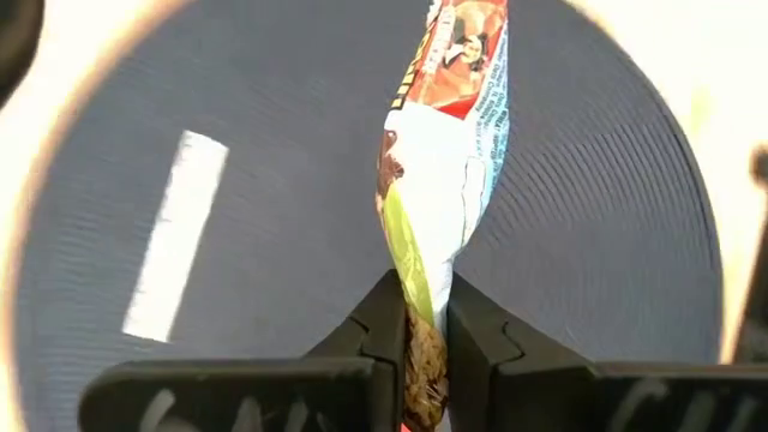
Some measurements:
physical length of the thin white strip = 9.5 cm.
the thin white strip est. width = 2.1 cm.
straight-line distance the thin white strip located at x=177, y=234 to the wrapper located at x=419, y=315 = 14.3 cm.
